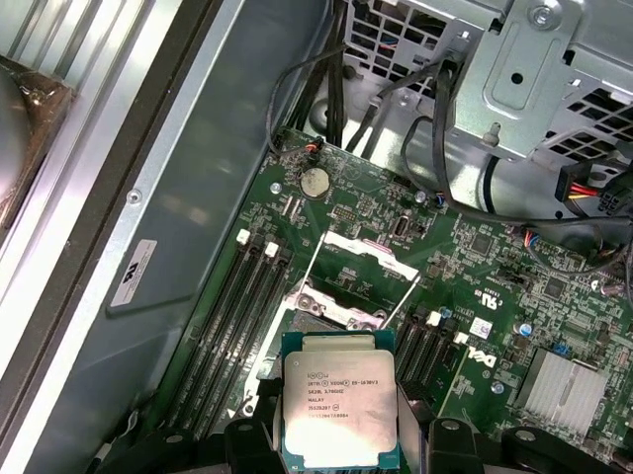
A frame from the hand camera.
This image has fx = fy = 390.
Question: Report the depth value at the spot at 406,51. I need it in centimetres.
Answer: about 24 centimetres

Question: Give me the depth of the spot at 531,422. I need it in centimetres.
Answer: about 26 centimetres

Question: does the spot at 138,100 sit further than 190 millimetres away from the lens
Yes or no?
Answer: no

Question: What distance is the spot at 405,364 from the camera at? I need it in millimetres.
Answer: about 263 millimetres

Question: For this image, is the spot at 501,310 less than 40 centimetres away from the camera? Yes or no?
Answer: yes

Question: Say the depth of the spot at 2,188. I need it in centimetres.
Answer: about 28 centimetres

